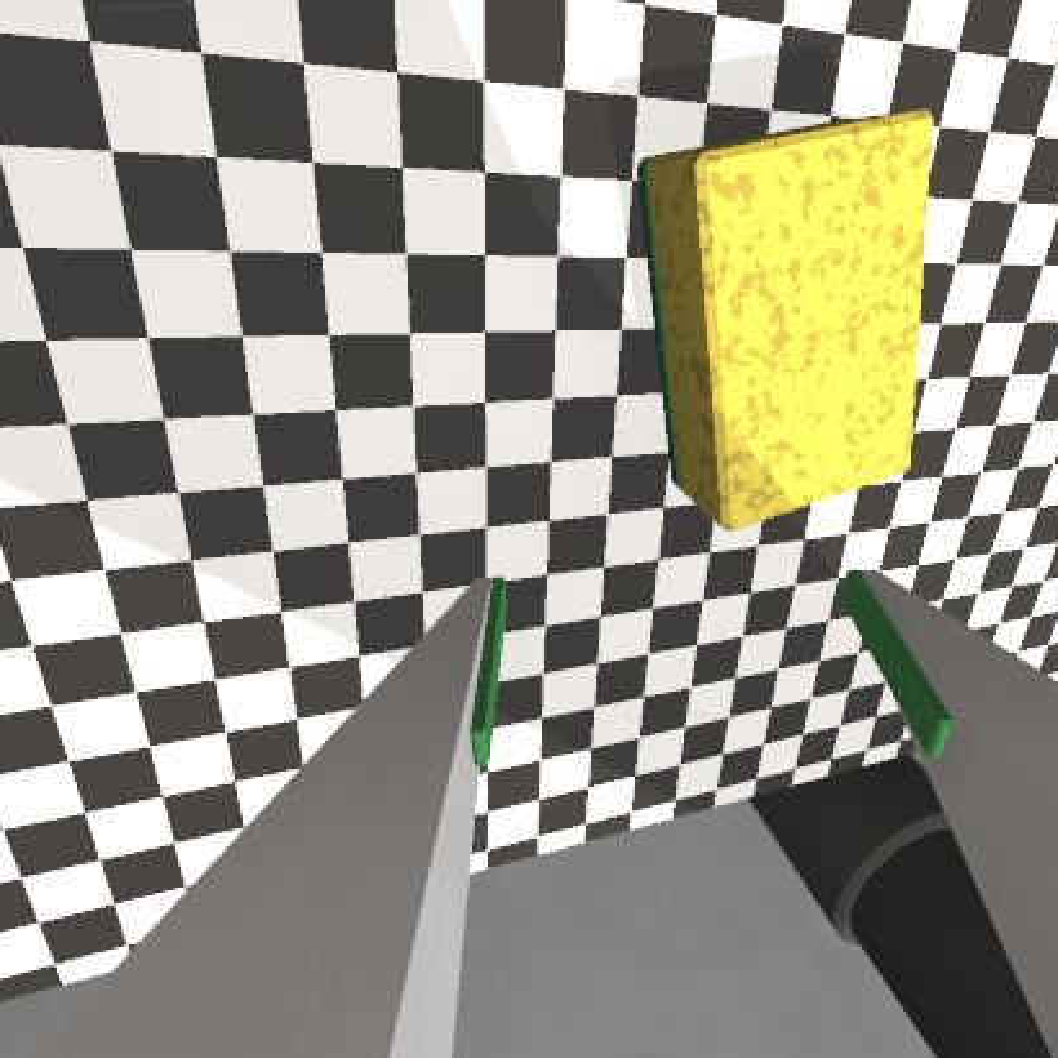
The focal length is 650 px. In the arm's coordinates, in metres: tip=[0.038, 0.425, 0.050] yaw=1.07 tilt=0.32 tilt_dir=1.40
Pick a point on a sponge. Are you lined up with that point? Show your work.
Sponge: at (788, 310)
Where the gripper would land: (533, 416)
Error right in the image ≈ 0.058 m
Error up in the image ≈ 0.032 m
Image right, in the arm's axes = (cos(yaw), sin(yaw)) = (cos(1.07), sin(1.07)) = (0.480, 0.877)
Image up, in the arm's axes = (-sin(yaw), cos(yaw)) = (-0.877, 0.480)
Move = error right × image right + error up × image up = 0.058 × (0.480, 0.877) + 0.032 × (-0.877, 0.480) = (0.000, 0.066) m
Goal = tip + move = (0.038, 0.425) + (0.000, 0.066) = (0.038, 0.491) m
Distance to move = √(0.000² + 0.066²) = 0.066 m
Lined up (within 0.02 m)? 0.066 ≥ 0.02, so no
